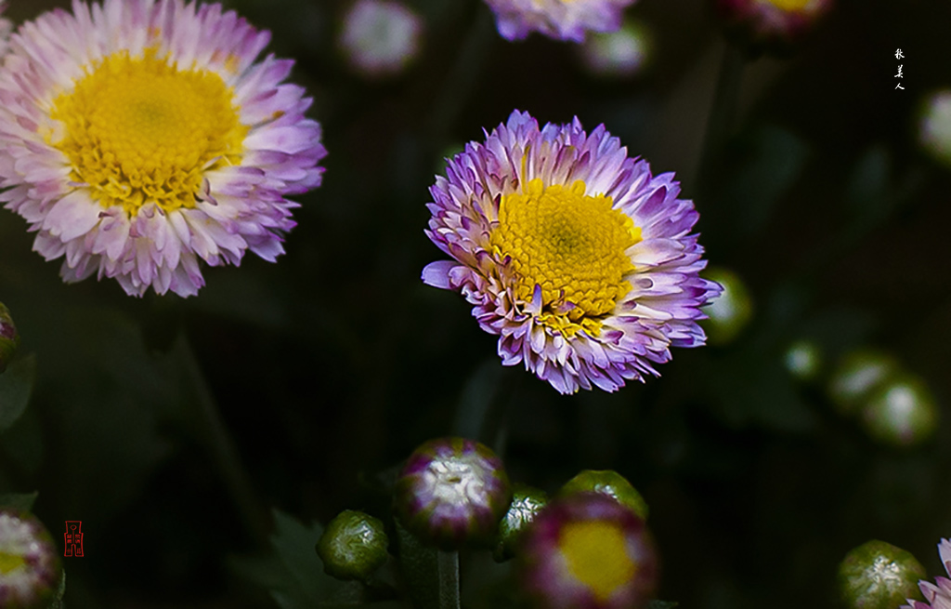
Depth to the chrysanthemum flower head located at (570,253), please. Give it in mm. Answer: 160 mm
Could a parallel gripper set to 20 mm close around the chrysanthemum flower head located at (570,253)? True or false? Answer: False
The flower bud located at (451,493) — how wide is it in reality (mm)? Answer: 12 mm
